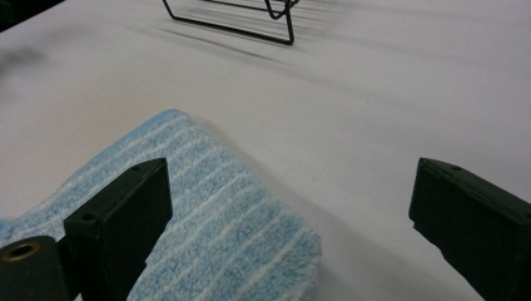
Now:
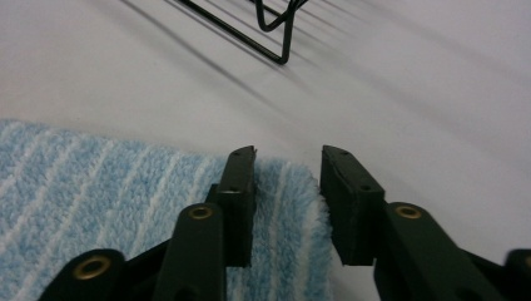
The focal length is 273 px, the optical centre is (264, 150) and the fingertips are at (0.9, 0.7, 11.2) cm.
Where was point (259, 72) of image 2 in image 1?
[278, 51]
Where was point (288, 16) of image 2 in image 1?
[285, 10]
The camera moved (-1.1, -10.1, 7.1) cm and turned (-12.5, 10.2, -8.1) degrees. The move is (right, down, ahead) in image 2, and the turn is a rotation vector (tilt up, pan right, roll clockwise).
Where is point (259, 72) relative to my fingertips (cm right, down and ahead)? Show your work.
Match in image 1: (278, 51)
Lens distortion: small
With the camera's turn undone = (278, 51) rotated by (12.5, -10.2, 8.1) degrees = (248, -24)
Disparity in y = -24 - 72 = -96 px
Pixels from centre = -24 - 150 = -174 px
Depth = (focal length * move down - pixels from centre * move ahead) / disparity = (273 * (-10.1) - (-174) * 7.1) / (-96) = (-2757.3 - (-1235.4)) / (-96) = -1521.9 / (-96) = 15.9 cm
Right of the camera = (x - centre x) * depth / focal length = (259 - 264) * 15.9 / 273 = -0.3 cm
Down from the camera = (y - centre y) * depth / focal length = (72 - 150) * 15.9 / 273 = -4.5 cm
Offset = (right, down, depth) - fingertips = (-0.3, -4.5, 15.9) - (0.9, 0.7, 11.2) = (-1.2, -5.2, 4.7) cm
Is that point where the fingertips would close? no
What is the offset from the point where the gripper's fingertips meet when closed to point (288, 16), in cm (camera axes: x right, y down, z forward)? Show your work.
Match in image 1: (285, 10)
Lens distortion: small
With the camera's turn undone = (285, 10) rotated by (12.5, -10.2, 8.1) degrees = (263, -73)
Disparity in y = -73 - 16 = -89 px
Pixels from centre = -73 - 150 = -223 px
Depth = (focal length * move down - pixels from centre * move ahead) / disparity = (273 * (-10.1) - (-223) * 7.1) / (-89) = (-2757.3 - (-1583.3)) / (-89) = -1174 / (-89) = 13.2 cm
Right of the camera = (x - centre x) * depth / focal length = (288 - 264) * 13.2 / 273 = 1.2 cm
Down from the camera = (y - centre y) * depth / focal length = (16 - 150) * 13.2 / 273 = -6.5 cm
Offset = (right, down, depth) - fingertips = (1.2, -6.5, 13.2) - (0.9, 0.7, 11.2) = (0.3, -7.2, 2.0) cm
Is that point where the fingertips would close? no
